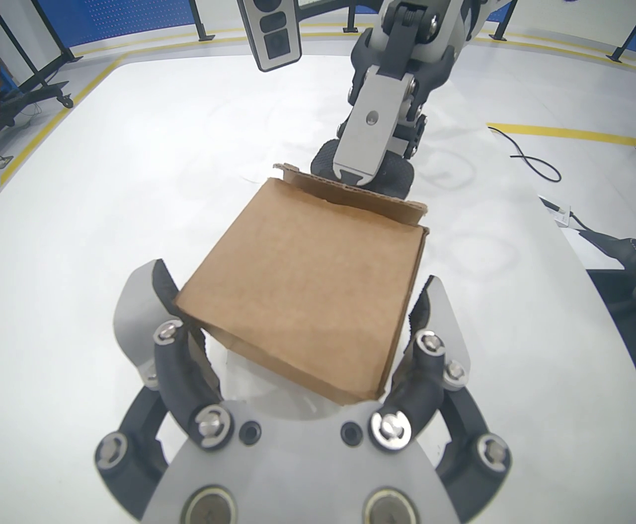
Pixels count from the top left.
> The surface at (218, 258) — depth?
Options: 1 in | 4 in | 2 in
4 in
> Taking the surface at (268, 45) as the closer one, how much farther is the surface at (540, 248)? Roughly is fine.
2 in
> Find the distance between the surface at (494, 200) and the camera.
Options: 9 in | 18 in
9 in
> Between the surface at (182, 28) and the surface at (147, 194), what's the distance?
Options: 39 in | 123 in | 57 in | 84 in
123 in
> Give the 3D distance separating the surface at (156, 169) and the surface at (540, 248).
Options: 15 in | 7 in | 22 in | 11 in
15 in
